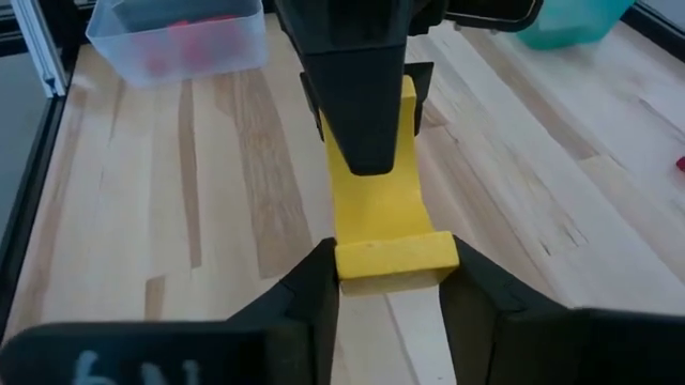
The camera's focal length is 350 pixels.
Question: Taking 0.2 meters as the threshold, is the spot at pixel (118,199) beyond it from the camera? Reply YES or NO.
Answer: YES.

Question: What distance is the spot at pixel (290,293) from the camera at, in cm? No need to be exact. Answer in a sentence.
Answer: From where the picture was taken, the spot at pixel (290,293) is about 7 centimeters away.

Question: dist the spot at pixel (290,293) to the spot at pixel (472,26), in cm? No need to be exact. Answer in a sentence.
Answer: The real-world distance between the spot at pixel (290,293) and the spot at pixel (472,26) is approximately 16 centimeters.

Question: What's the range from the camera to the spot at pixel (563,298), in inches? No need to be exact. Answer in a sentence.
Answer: The distance from the camera to the spot at pixel (563,298) is 10 inches.

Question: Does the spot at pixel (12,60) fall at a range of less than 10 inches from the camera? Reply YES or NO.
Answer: NO.

